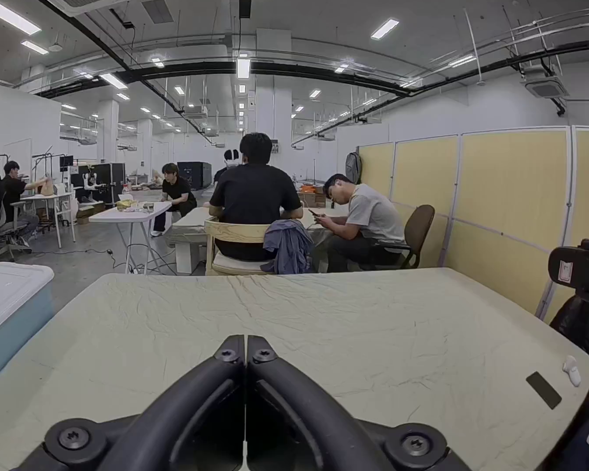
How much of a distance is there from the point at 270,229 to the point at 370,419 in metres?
0.938

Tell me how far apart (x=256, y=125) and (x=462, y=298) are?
640.5 centimetres

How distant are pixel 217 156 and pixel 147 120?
8.847 feet

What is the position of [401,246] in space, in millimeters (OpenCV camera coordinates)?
(741, 79, 1635)

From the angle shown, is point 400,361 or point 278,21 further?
point 278,21

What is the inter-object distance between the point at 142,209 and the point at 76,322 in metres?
0.991

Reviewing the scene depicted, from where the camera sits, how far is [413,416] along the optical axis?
1.470 ft

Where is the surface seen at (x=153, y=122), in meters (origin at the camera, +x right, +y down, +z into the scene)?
(-4.475, -3.727, 6.657)

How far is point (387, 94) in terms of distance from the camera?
747.5 cm

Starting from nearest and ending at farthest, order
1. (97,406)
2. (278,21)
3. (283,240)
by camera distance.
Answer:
(97,406)
(283,240)
(278,21)

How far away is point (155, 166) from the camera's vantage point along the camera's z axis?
22.946 feet

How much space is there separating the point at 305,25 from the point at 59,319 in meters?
7.847

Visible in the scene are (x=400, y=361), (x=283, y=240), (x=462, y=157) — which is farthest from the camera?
(x=462, y=157)

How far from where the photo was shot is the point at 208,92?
6.683 m

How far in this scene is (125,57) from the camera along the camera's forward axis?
4.276m

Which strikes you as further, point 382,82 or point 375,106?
point 375,106

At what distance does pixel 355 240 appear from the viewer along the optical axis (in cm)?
172.0

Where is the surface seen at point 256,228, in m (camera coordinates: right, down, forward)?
(-0.184, -0.035, 1.215)

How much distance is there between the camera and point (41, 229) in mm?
2772

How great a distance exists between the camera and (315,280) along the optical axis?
1.169m

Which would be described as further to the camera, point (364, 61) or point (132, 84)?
point (364, 61)

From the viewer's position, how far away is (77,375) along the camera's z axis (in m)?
0.399

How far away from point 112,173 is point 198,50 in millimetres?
3922
